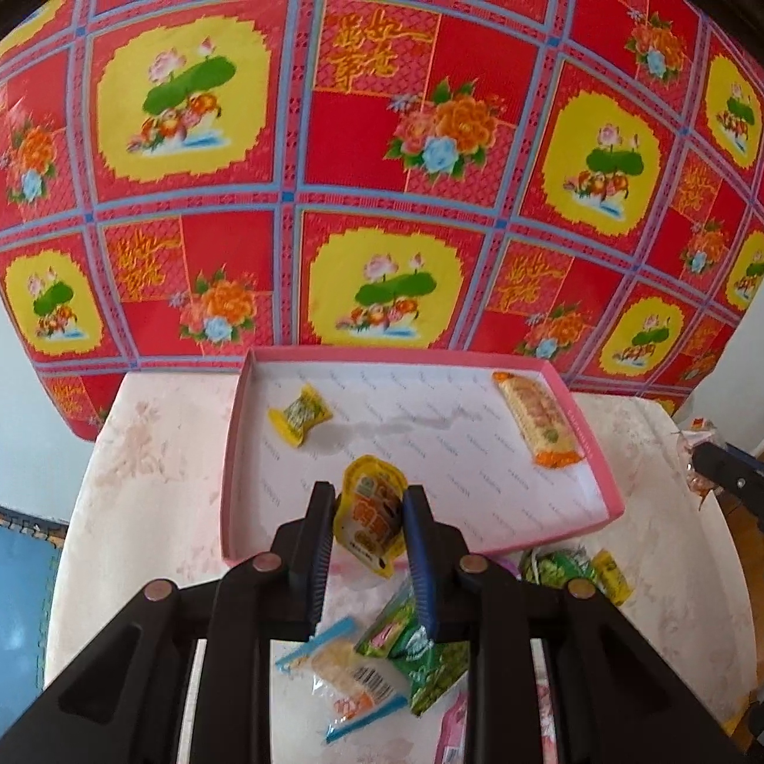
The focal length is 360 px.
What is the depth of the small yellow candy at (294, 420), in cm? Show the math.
Physical size ≈ 4.3 cm
Endpoints: (277, 433), (323, 400)
Apparent size = √((323 - 277)² + (433 - 400)²) = 57 px
Distance = focal length × physical size / apparent size = 360 × 4.3 / 57 = 27.2 cm
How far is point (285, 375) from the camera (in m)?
0.299
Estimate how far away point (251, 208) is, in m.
0.203
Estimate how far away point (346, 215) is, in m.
0.215
